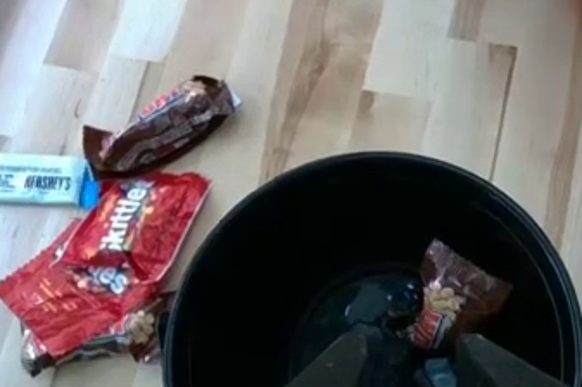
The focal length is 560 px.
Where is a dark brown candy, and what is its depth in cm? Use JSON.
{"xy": [187, 114], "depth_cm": 33.1}
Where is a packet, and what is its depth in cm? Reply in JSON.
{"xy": [467, 294], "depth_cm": 24.0}
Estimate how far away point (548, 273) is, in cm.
19.8
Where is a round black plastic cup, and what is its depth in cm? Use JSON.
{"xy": [341, 222], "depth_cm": 25.6}
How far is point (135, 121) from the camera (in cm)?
32.8
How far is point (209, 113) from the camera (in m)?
0.333
